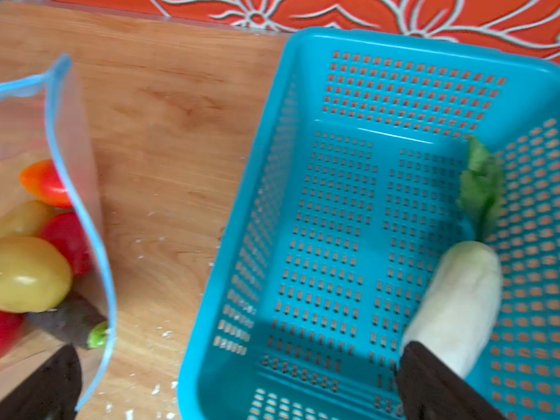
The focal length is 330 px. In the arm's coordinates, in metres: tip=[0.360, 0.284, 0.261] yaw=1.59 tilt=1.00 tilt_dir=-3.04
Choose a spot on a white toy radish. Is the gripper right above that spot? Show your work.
White toy radish: pixel (454, 310)
Spot straight below the gripper: (272, 371)
Error right in the picture ≈ 0.153 m
Error up in the picture ≈ 0.039 m
Picture right, in the arm's axes = (cos(yaw), sin(yaw)) = (cos(1.59), sin(1.59)) = (-0.019, 1.000)
Picture up, in the arm's axes = (-sin(yaw), cos(yaw)) = (-1.000, -0.019)
Move = error right × picture right + error up × picture up = 0.153 × (-0.019, 1.000) + 0.039 × (-1.000, -0.019) = (-0.042, 0.152) m
Target = tip + move = (0.360, 0.284) + (-0.042, 0.152) = (0.318, 0.436) m
Length of the move = √((-0.042)² + 0.152²) = 0.158 m
Lined up (within 0.02 m)? 0.158 ≥ 0.02, so no
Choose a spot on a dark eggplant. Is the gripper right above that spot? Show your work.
Dark eggplant: pixel (66, 320)
Spot straight below the gripper: (272, 371)
Error right in the picture ≈ -0.164 m
Error up in the picture ≈ 0.035 m
Picture right, in the arm's axes = (cos(yaw), sin(yaw)) = (cos(1.59), sin(1.59)) = (-0.019, 1.000)
Picture up, in the arm's axes = (-sin(yaw), cos(yaw)) = (-1.000, -0.019)
Move = error right × picture right + error up × picture up = -0.164 × (-0.019, 1.000) + 0.035 × (-1.000, -0.019) = (-0.032, -0.165) m
Target = tip + move = (0.360, 0.284) + (-0.032, -0.165) = (0.328, 0.119) m
Length of the move = √((-0.032)² + (-0.165)²) = 0.168 m
Lined up (within 0.02 m)? 0.168 ≥ 0.02, so no
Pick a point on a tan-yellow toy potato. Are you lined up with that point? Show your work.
Tan-yellow toy potato: pixel (18, 274)
Spot straight below the gripper: (272, 371)
Error right in the picture ≈ -0.192 m
Error up in the picture ≈ 0.062 m
Picture right, in the arm's axes = (cos(yaw), sin(yaw)) = (cos(1.59), sin(1.59)) = (-0.019, 1.000)
Picture up, in the arm's axes = (-sin(yaw), cos(yaw)) = (-1.000, -0.019)
Move = error right × picture right + error up × picture up = -0.192 × (-0.019, 1.000) + 0.062 × (-1.000, -0.019) = (-0.058, -0.193) m
Target = tip + move = (0.360, 0.284) + (-0.058, -0.193) = (0.302, 0.091) m
Length of the move = √((-0.058)² + (-0.193)²) = 0.202 m
Lined up (within 0.02 m)? 0.202 ≥ 0.02, so no
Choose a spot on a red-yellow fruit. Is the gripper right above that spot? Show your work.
Red-yellow fruit: pixel (46, 182)
Spot straight below the gripper: (272, 371)
Error right in the picture ≈ -0.228 m
Error up in the picture ≈ 0.164 m
Picture right, in the arm's axes = (cos(yaw), sin(yaw)) = (cos(1.59), sin(1.59)) = (-0.019, 1.000)
Picture up, in the arm's axes = (-sin(yaw), cos(yaw)) = (-1.000, -0.019)
Move = error right × picture right + error up × picture up = -0.228 × (-0.019, 1.000) + 0.164 × (-1.000, -0.019) = (-0.160, -0.231) m
Target = tip + move = (0.360, 0.284) + (-0.160, -0.231) = (0.200, 0.053) m
Length of the move = √((-0.160)² + (-0.231)²) = 0.281 m
Lined up (within 0.02 m)? 0.281 ≥ 0.02, so no
